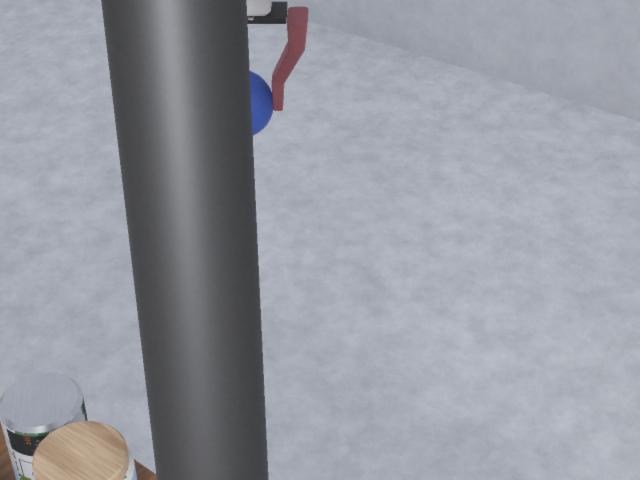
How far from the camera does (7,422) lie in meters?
0.968

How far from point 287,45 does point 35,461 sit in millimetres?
390

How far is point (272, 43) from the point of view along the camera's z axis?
3581 millimetres

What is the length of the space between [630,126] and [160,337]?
115.67 inches

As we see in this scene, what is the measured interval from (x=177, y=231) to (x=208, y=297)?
0.101ft

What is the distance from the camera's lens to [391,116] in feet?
10.615

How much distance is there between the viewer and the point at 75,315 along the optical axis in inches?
101.30

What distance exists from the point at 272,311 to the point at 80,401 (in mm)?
1596

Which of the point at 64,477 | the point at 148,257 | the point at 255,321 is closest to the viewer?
the point at 148,257

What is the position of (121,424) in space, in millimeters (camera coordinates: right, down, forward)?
(-411, 382, 2311)

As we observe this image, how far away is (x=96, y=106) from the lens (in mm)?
3287

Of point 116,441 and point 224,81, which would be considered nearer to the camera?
point 224,81

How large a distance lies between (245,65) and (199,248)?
2.70 inches

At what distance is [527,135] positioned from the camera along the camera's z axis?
3.153m

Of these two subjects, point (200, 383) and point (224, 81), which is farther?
point (200, 383)

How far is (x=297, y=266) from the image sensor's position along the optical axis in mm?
2707

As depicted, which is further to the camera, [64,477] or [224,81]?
[64,477]

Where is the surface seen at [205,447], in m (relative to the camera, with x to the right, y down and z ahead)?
(-0.047, 0.084, 0.454)

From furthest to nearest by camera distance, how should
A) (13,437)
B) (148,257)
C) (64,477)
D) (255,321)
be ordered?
(13,437) → (64,477) → (255,321) → (148,257)

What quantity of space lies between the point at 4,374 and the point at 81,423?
5.174 feet

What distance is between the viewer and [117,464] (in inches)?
35.33

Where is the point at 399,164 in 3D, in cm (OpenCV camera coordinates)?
(21.7, -20.6, 304.4)

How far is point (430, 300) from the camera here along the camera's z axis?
8.555ft
